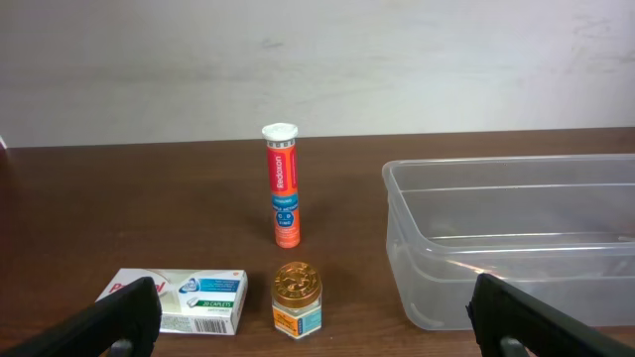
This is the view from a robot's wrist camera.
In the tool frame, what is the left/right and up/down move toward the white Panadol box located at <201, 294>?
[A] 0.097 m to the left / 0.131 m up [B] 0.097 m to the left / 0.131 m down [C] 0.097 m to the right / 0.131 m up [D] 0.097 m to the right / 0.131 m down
B
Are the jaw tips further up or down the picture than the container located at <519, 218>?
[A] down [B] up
A
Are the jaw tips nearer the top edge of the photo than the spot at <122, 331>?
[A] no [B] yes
B
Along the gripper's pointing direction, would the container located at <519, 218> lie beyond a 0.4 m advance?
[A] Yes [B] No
B
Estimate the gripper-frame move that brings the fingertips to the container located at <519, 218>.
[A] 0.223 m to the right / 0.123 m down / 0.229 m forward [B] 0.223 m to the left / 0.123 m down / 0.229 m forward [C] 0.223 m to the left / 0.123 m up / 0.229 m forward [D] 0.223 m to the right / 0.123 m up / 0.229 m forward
A
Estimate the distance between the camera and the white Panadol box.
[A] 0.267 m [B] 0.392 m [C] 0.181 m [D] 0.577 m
A
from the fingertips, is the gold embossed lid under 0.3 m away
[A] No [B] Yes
B
